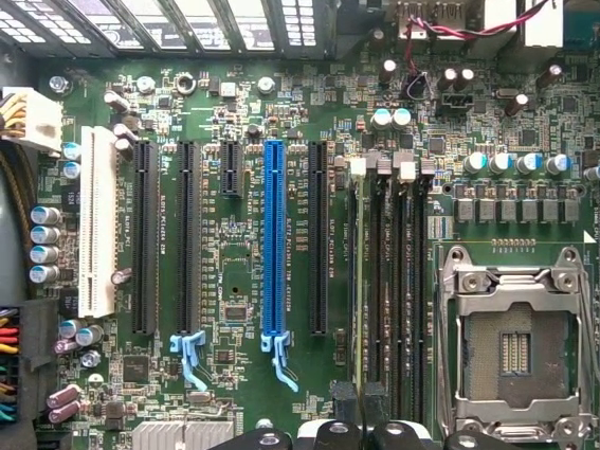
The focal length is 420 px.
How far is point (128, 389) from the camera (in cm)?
19.8
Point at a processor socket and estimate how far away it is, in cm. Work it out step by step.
Location: (520, 346)
Opposite edges: (438, 351), (594, 352)
Span in pixels = sqrt((594 - 438)^2 + (352 - 351)^2) = 156 px
True span: about 7.8 cm
Depth = focal length * true span / span in pixels = 420 * 7.8 / 156 = 21.0 cm
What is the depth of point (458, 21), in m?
0.190
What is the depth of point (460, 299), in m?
0.196
